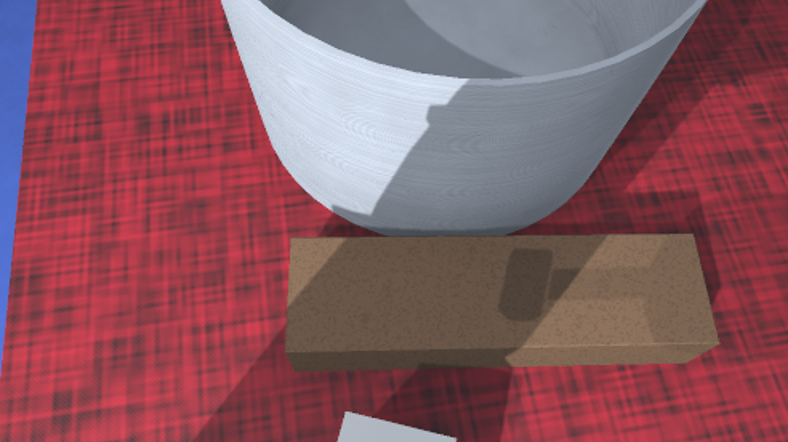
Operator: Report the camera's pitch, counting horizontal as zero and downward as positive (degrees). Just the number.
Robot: 64
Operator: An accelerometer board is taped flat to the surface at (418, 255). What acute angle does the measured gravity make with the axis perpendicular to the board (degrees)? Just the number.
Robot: 0
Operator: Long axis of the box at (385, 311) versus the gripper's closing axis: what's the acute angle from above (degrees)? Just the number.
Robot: 1
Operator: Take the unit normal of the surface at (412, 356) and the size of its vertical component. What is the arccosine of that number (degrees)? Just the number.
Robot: 89
